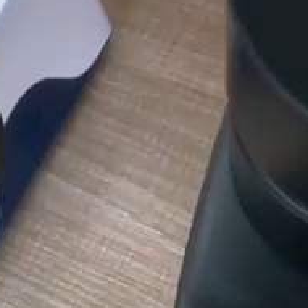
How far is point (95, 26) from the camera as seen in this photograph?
176 millimetres

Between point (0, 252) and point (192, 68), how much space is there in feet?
0.296

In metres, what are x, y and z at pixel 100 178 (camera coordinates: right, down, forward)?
(-0.018, 0.008, 0.177)

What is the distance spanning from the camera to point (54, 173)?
180mm

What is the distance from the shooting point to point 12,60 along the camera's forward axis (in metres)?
0.142

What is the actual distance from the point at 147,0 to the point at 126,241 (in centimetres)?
9.4

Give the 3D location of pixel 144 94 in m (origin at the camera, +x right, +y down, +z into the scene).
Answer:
(-0.003, -0.021, 0.187)

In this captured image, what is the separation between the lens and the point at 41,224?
0.569ft

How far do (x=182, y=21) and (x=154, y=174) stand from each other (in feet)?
0.202

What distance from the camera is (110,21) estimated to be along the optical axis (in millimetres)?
202

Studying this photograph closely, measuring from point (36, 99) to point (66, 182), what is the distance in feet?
0.108

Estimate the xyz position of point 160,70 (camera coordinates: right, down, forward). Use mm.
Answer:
(2, -30, 190)

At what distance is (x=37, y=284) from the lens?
16.6cm

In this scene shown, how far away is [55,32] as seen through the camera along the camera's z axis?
15.5 centimetres

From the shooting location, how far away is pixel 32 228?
173 mm

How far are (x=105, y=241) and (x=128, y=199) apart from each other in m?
0.015

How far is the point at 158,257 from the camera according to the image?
164 mm

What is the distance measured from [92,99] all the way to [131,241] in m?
0.054
